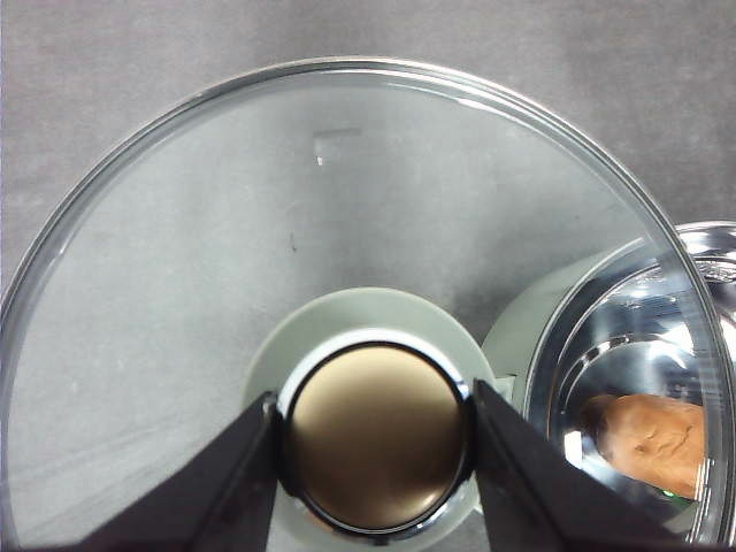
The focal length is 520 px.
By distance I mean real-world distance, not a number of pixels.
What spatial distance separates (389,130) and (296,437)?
37.4 cm

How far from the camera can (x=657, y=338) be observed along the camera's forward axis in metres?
0.324

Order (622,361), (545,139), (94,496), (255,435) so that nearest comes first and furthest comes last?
(255,435), (545,139), (622,361), (94,496)

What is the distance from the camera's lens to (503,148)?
0.448 m

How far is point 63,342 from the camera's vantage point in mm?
394

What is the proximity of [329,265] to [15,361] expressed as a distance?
0.265 meters

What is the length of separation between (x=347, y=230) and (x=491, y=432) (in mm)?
334

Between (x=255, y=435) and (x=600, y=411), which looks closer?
(x=255, y=435)

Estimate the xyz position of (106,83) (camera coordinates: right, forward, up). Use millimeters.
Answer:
(-233, 443, 162)

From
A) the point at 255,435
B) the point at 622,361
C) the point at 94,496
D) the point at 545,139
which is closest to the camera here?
the point at 255,435

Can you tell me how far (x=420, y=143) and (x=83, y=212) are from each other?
1.045ft

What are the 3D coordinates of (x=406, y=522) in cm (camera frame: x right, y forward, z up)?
(0.5, 11.0, -5.2)

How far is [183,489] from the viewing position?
0.083m

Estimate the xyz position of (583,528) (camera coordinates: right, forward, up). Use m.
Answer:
(0.028, 0.073, -0.035)

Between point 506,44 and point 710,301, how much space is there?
366 mm

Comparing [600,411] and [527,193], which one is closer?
[600,411]

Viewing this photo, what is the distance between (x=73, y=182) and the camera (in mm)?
422

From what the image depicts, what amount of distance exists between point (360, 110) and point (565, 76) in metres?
0.184

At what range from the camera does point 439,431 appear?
0.112 meters

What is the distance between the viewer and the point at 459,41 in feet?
1.536

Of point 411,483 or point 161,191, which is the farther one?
point 161,191

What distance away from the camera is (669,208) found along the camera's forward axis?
44.1 cm

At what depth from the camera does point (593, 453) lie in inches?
12.65
